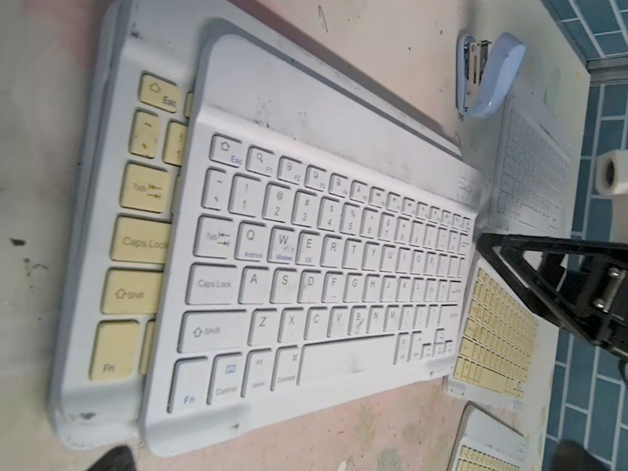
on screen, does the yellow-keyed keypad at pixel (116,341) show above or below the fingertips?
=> above
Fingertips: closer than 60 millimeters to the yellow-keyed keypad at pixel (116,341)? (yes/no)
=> no
